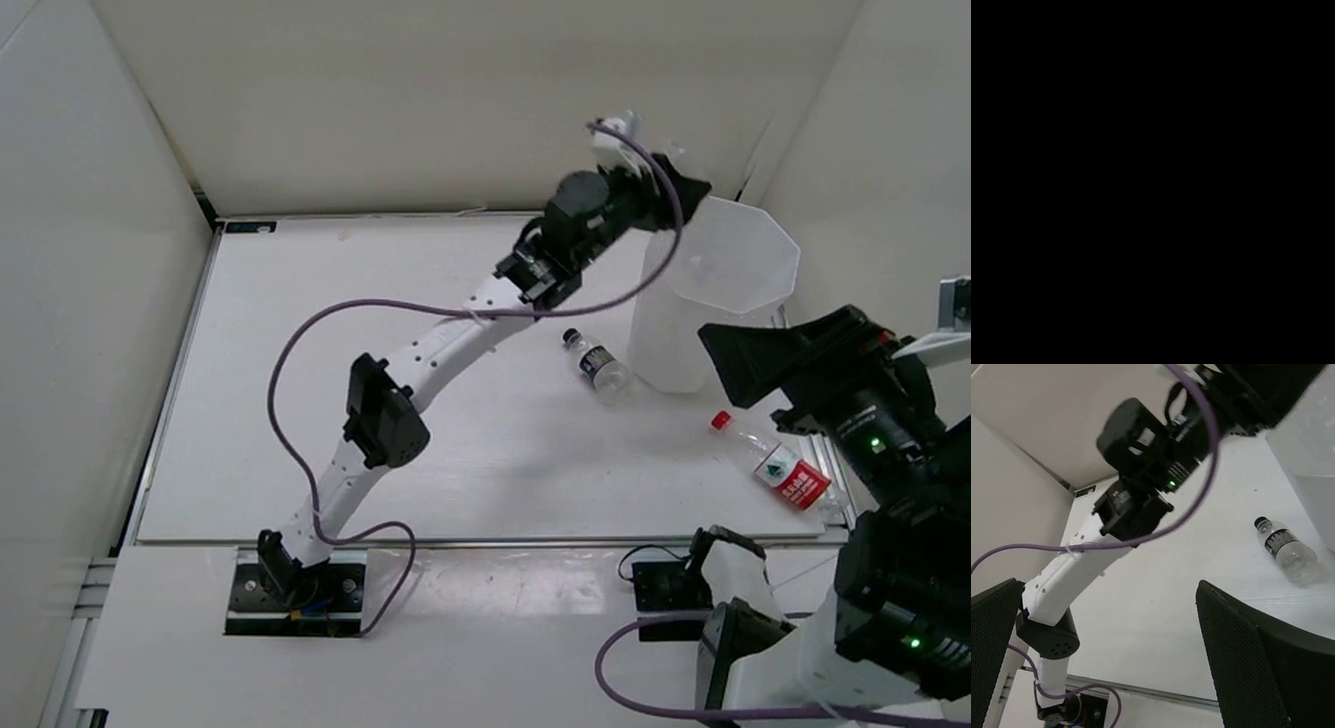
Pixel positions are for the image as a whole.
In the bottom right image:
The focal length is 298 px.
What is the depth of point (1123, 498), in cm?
37.3
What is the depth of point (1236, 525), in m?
0.708
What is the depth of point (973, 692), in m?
0.102
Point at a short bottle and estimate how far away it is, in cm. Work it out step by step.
Location: (1287, 548)
Opposite edges: (1261, 516), (1315, 582)
Apparent size = √((1315 − 1261)² + (582 − 516)²) = 85 px
True size ≈ 17.0 cm
Distance from the camera = focal length × true size ÷ apparent size = 298 × 17.0 ÷ 85 = 59.6 cm
